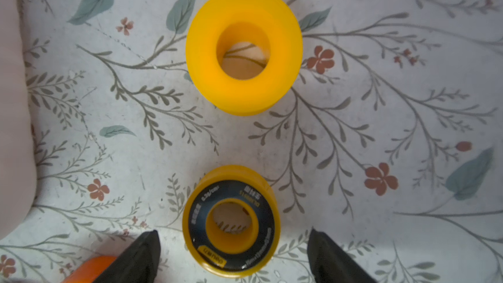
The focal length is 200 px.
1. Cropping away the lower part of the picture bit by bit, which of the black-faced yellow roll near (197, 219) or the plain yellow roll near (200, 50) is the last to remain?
the plain yellow roll
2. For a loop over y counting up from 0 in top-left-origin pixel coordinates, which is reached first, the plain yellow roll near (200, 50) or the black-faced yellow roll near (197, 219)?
the plain yellow roll
